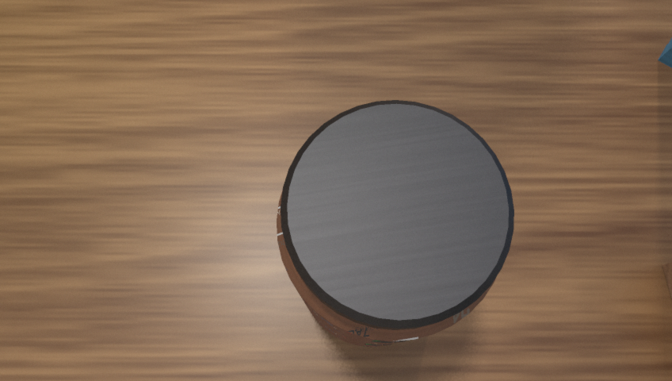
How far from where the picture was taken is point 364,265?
164mm

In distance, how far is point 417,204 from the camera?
16.8 centimetres

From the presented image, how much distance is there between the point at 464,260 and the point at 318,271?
3.8 cm

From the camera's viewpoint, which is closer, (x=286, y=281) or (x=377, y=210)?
(x=377, y=210)

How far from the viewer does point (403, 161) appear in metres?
0.171

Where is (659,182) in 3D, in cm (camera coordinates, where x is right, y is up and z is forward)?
(16.6, 0.4, 31.9)

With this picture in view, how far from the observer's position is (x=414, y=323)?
161 millimetres

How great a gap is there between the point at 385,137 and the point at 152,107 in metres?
0.195

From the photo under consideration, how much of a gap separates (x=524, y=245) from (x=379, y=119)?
167 mm

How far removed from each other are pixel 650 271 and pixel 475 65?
137mm

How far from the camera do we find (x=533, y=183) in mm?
320

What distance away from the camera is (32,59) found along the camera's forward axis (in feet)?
1.109

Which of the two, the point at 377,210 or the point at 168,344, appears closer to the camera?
the point at 377,210

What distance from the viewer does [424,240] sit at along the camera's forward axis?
165 mm

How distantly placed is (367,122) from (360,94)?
162mm

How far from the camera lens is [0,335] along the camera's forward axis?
30.1 cm

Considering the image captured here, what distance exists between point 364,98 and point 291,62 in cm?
4.5

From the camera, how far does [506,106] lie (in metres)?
0.330

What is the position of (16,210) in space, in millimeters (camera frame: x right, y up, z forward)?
(-162, -10, 317)

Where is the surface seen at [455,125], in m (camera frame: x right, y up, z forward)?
(0.033, 0.018, 0.173)
